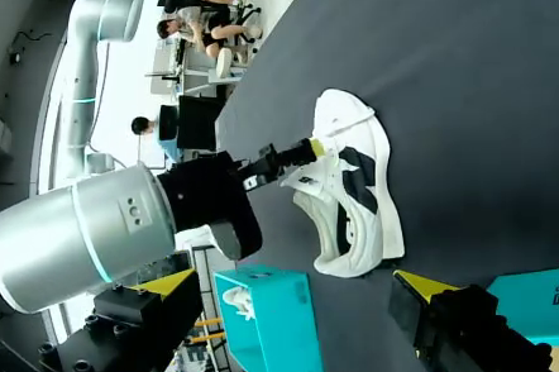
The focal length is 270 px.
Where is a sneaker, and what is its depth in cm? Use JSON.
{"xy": [342, 190], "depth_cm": 34.0}
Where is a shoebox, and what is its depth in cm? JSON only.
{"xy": [275, 344], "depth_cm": 48.8}
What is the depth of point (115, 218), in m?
0.175
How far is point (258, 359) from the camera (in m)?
0.671
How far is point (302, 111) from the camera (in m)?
0.569
